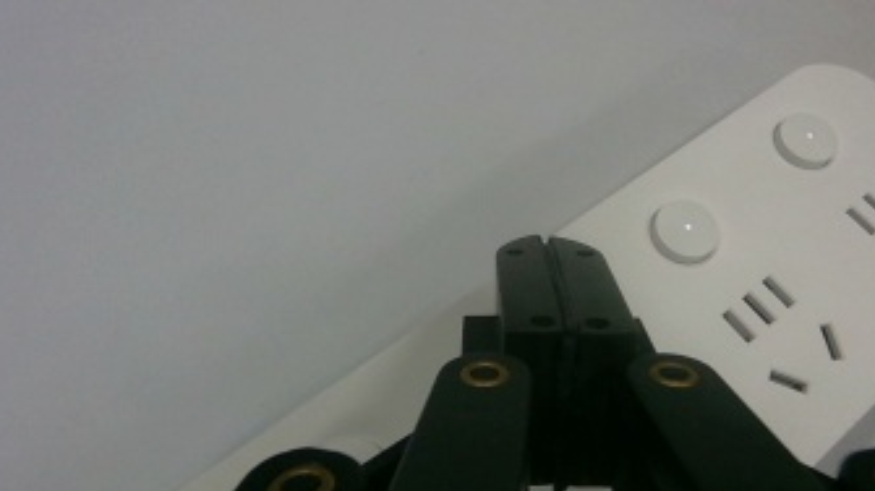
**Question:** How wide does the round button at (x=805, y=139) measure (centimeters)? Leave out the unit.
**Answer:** 1.4

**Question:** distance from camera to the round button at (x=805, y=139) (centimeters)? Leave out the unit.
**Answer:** 13.4

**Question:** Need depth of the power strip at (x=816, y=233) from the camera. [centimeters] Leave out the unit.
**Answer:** 12.6

